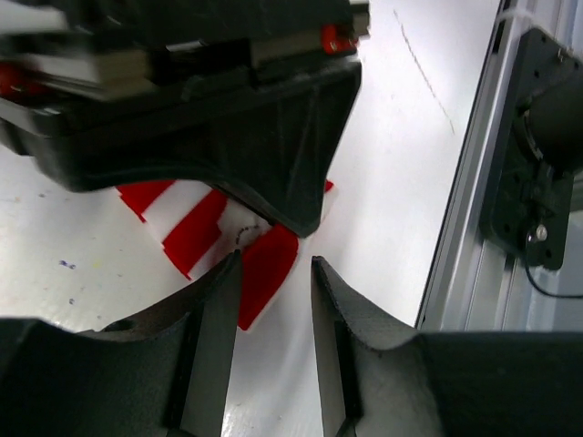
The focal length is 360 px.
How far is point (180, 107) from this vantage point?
7.6 centimetres

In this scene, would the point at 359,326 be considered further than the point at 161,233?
No

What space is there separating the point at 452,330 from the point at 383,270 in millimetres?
62

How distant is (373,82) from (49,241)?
0.681 feet

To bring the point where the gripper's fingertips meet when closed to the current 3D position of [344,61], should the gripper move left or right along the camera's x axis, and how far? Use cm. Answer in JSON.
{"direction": "right", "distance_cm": 2.4}

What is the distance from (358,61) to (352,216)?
10.5 cm

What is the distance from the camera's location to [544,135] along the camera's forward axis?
245 millimetres

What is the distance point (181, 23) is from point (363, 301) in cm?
7.7

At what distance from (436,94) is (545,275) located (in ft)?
0.495

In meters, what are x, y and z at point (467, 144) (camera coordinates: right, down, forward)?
(0.128, -0.055, 0.256)

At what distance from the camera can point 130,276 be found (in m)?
0.164

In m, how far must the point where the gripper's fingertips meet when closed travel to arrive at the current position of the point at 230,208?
0.043

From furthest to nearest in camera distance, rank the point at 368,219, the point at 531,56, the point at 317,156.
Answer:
1. the point at 531,56
2. the point at 368,219
3. the point at 317,156

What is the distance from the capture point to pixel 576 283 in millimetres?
258

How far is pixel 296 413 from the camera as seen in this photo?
0.177 metres

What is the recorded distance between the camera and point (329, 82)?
0.114 m

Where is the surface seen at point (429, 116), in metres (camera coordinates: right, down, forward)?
(0.098, -0.073, 0.249)

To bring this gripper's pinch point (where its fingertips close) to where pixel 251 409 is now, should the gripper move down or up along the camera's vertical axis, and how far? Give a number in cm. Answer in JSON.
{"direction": "down", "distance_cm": 7.3}

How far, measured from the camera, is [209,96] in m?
0.081

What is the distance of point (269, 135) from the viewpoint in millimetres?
112

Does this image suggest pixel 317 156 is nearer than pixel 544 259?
Yes

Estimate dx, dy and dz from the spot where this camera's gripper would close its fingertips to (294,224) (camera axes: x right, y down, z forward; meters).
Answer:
(0.008, -0.016, 0.000)

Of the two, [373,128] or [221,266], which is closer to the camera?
[221,266]

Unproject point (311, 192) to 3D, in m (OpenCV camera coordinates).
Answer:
(0.009, -0.012, 0.147)

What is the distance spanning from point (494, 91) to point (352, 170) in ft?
0.492

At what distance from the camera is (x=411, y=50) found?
0.840 feet

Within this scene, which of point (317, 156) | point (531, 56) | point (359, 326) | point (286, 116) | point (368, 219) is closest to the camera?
point (359, 326)
